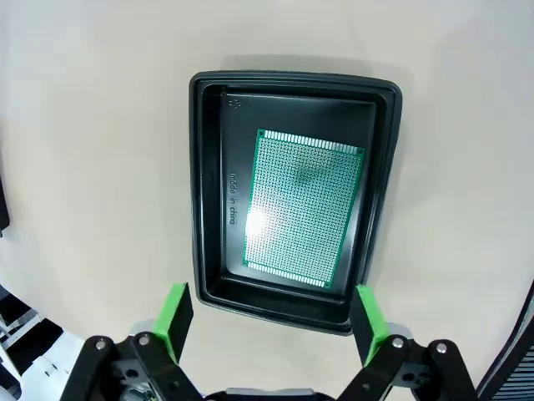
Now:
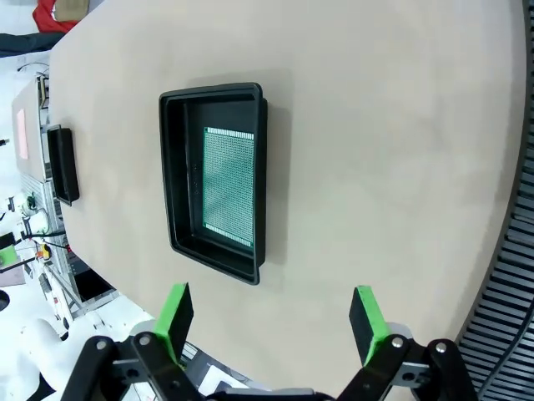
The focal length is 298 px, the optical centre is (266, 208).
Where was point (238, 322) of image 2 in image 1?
[285, 366]
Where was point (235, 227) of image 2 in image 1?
[306, 266]
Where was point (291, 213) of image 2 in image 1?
[389, 243]
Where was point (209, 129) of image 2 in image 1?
[267, 134]
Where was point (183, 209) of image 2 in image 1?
[215, 245]
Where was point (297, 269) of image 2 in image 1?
[385, 302]
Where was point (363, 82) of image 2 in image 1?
[488, 101]
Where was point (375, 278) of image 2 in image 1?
[468, 297]
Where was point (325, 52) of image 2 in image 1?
[452, 58]
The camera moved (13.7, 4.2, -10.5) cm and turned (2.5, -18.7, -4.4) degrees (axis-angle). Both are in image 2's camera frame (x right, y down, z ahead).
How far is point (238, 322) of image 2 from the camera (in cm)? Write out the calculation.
Match in image 1: (285, 366)
Lens distortion: too large to triangulate
Depth by eye ≈ 37.5 cm
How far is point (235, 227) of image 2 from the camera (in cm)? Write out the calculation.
Match in image 1: (306, 266)
Lens distortion: small
With the camera's turn undone = (306, 266) rotated by (-2.5, 18.7, 4.4) degrees = (409, 294)
Disparity in x = 409 − 235 = 174 px
Pixels from centre = 409 − 266 = 143 px
Depth = (focal length × move right − pixels from centre × move ahead) ÷ disparity = (298 × 13.7 − 143 × (-10.5)) ÷ 174 = (4082.6 − (-1501.5)) ÷ 174 = 5584.1 ÷ 174 = 32.1 cm
